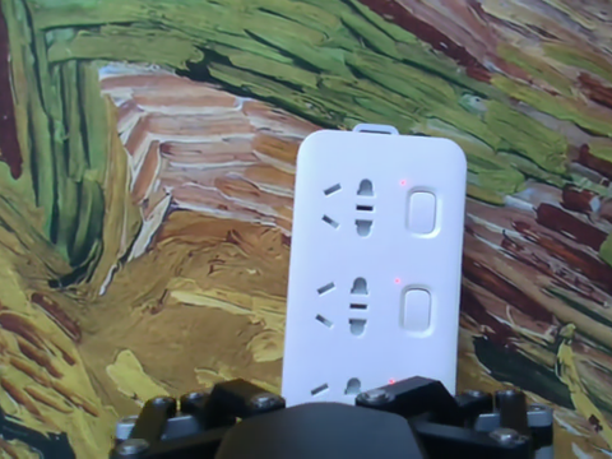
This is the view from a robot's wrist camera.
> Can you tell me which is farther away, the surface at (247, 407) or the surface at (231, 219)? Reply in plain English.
The surface at (231, 219) is the more distant one.
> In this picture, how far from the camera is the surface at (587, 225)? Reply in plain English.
Estimated at 27.5 cm.
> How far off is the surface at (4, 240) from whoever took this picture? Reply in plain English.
The camera is 26.9 cm from the surface at (4, 240).
